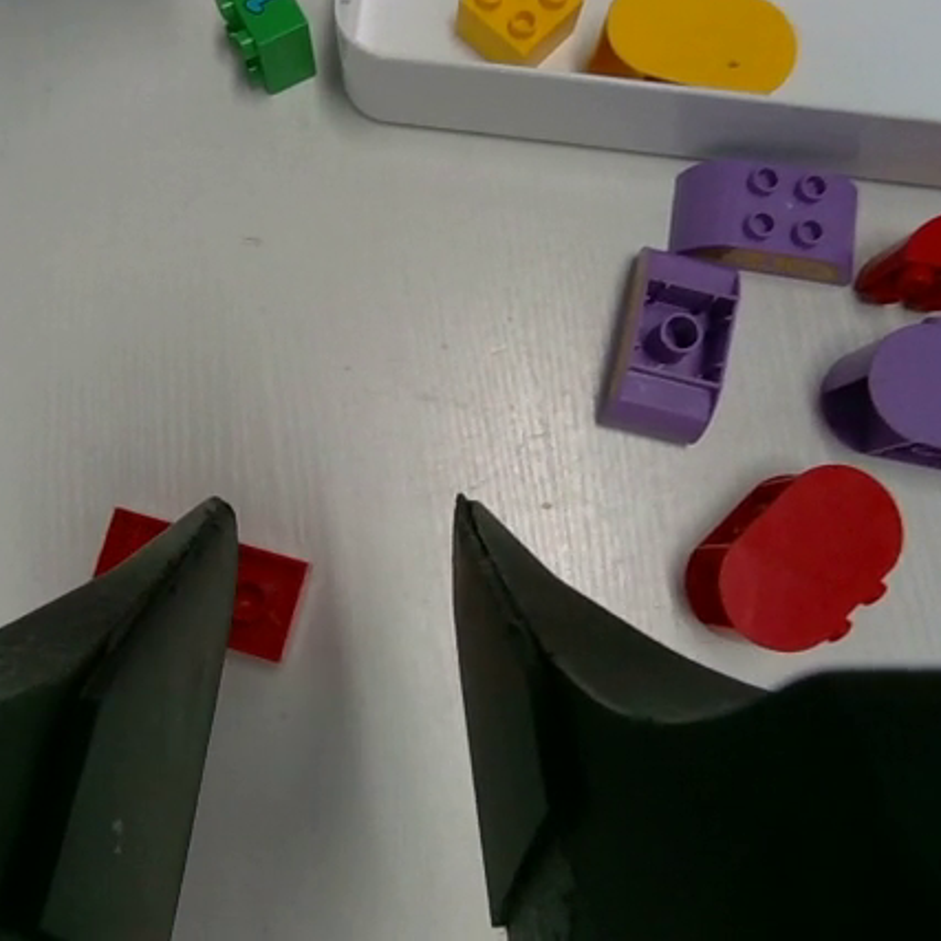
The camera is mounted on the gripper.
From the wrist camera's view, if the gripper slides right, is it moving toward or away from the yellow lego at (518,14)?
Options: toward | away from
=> toward
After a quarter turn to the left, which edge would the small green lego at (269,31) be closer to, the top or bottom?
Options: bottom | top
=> bottom
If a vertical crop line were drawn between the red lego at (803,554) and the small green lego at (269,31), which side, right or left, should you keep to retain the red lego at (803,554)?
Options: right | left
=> right
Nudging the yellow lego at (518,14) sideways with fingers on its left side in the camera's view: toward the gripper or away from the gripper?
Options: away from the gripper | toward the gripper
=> away from the gripper
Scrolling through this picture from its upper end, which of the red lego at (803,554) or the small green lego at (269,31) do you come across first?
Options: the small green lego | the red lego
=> the small green lego
